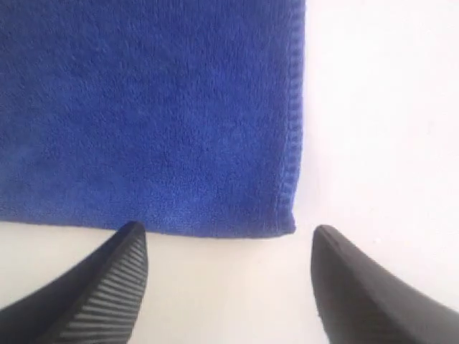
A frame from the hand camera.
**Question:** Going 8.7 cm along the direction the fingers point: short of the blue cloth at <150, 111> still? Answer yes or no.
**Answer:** No

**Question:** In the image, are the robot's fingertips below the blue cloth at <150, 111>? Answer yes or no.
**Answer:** Yes

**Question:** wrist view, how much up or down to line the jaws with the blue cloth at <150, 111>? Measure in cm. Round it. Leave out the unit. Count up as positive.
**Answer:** +4

